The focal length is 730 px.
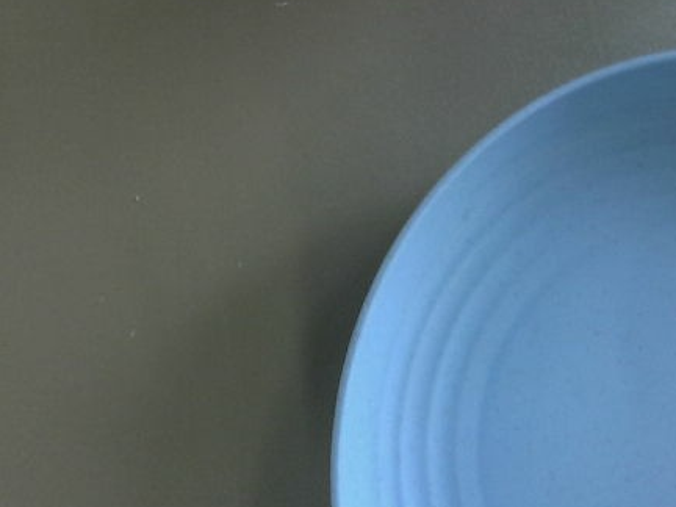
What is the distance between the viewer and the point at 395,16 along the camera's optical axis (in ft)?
0.742

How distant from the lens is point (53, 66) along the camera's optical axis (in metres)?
0.214

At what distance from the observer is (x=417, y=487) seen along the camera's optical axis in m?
0.206

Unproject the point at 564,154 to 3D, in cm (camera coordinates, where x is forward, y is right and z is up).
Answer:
(21.3, 6.5, 2.9)

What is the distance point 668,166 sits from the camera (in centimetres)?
22.4

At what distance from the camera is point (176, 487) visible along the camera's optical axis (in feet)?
0.679

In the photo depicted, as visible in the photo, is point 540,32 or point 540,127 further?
point 540,32

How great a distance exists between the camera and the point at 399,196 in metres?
0.222

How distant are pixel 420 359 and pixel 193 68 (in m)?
0.109

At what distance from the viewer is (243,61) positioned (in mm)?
220

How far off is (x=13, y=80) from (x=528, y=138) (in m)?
0.150

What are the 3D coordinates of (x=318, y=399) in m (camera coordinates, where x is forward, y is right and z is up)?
(0.214, -0.006, -0.043)

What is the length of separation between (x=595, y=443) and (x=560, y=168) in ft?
0.268

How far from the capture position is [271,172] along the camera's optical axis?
0.218 meters

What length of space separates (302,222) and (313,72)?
46 millimetres

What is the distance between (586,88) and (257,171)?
0.314 ft

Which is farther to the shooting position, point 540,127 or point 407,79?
point 407,79

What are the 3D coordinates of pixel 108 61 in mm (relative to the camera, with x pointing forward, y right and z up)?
(216, -68, 57)

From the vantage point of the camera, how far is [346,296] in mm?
218

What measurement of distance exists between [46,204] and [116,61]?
0.155 feet
